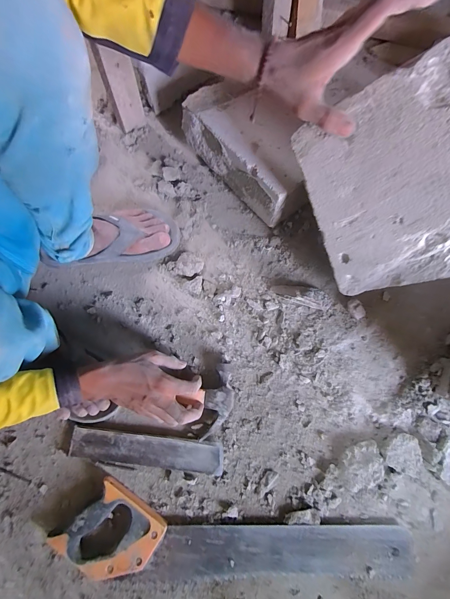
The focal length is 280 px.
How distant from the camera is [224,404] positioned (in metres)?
0.461

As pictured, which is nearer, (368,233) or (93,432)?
(368,233)

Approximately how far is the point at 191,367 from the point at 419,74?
50.4cm

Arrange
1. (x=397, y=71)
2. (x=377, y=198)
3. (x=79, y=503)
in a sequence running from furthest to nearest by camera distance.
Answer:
1. (x=79, y=503)
2. (x=377, y=198)
3. (x=397, y=71)

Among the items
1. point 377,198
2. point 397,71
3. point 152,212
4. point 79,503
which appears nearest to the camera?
point 397,71

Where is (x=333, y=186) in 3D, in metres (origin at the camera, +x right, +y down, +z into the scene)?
(0.157, -0.163, 0.404)

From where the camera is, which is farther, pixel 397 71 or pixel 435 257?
pixel 435 257

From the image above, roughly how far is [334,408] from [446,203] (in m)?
0.344

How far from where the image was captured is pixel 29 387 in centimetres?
35.6

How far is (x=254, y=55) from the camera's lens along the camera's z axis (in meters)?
0.297

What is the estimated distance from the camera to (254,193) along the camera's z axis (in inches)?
20.73

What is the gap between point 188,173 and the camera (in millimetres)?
624

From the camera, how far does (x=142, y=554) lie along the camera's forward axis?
406mm

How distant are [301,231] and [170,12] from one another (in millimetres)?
387

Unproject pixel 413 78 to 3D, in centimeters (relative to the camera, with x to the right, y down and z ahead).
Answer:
(21.2, -24.9, 31.4)

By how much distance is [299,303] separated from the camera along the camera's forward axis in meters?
0.528

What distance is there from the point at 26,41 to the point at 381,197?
15.52 inches

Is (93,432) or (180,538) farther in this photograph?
(93,432)

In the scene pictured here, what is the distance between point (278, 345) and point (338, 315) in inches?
5.04

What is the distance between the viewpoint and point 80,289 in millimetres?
555

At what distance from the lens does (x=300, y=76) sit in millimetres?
297

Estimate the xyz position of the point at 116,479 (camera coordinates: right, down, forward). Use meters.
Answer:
(-0.173, 0.287, 0.445)

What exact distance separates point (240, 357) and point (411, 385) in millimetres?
298
